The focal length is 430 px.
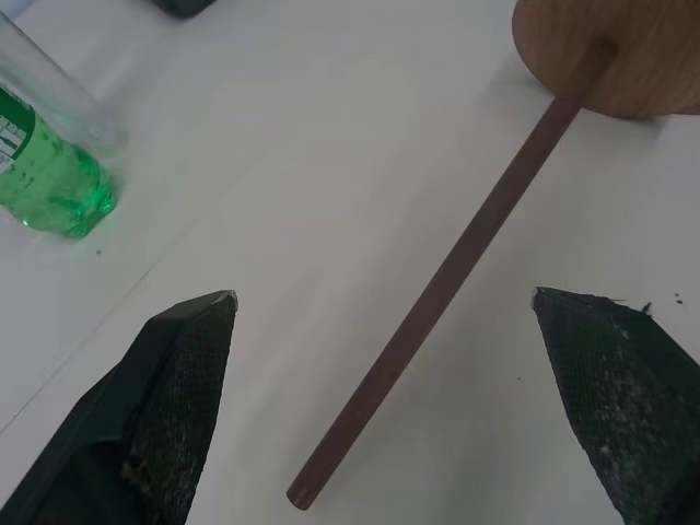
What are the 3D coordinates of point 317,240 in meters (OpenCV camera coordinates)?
(-0.018, -0.014, 0.248)

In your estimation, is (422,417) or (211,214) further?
(211,214)

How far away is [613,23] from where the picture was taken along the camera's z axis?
17.2cm

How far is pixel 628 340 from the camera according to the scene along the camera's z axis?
2.74 inches

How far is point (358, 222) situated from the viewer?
0.246m

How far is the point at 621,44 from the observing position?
17.9 cm

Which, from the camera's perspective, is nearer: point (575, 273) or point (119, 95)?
point (575, 273)

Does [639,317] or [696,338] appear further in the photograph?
[696,338]

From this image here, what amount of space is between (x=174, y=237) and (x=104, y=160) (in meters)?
0.110

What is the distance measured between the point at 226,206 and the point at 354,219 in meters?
0.089

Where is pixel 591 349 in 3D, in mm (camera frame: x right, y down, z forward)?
(45, 16, 80)

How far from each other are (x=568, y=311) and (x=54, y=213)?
310 mm

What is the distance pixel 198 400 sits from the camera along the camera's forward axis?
0.078 meters

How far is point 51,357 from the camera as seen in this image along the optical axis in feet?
0.872

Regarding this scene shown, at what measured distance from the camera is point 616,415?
7.2cm

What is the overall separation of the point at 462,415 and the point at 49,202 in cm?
27.6

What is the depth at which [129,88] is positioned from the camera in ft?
1.206

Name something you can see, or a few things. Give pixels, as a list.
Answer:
- rod (459, 264)
